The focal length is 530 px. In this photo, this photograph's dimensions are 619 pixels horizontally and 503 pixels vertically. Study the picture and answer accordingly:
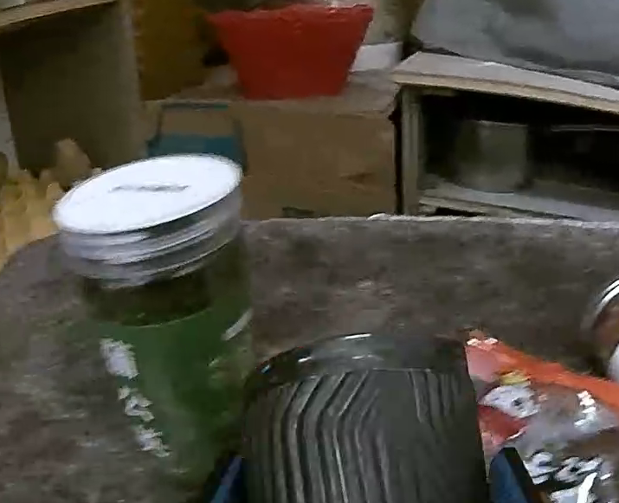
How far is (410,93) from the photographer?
717mm

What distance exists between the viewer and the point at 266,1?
864mm

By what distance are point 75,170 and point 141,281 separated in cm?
62.5

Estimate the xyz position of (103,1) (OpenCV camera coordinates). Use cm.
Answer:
(-26.7, -32.6, 59.7)

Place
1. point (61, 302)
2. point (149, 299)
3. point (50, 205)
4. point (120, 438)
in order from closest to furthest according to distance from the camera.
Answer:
1. point (149, 299)
2. point (120, 438)
3. point (61, 302)
4. point (50, 205)

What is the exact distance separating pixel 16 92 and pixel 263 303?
0.67 m

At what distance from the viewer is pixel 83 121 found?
2.342 ft

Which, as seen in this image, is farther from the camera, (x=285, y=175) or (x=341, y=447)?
(x=285, y=175)

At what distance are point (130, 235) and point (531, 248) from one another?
0.935 feet

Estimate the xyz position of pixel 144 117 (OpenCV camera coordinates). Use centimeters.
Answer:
(-23.1, -19.1, 70.9)

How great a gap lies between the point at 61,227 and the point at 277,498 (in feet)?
0.33

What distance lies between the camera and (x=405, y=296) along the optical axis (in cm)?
30.9

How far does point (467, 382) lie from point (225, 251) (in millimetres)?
80

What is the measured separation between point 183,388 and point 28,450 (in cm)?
12.7

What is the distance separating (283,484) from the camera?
0.09 meters

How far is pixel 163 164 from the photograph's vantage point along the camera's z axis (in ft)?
0.57

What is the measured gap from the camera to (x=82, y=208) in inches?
5.92

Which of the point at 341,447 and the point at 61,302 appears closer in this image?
the point at 341,447

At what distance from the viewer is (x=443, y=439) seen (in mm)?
96

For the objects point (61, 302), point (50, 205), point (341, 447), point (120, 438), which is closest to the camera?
point (341, 447)

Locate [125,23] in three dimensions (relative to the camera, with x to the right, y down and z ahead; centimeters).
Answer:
(-24.5, -30.4, 63.2)

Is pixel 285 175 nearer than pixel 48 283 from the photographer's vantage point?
No

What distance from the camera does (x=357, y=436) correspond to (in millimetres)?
95
